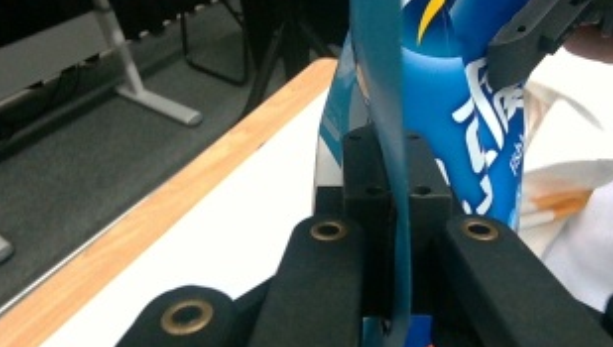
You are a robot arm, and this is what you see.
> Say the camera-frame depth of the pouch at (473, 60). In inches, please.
It's about 5.7 in away.
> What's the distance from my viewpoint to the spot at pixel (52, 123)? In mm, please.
Depth: 1799 mm.
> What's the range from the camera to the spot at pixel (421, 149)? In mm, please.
Estimated at 95 mm.
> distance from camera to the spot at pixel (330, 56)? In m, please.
Looks like 1.630 m.
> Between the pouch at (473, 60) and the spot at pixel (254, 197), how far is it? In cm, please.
~36.5 cm
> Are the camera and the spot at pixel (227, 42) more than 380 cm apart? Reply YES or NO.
NO
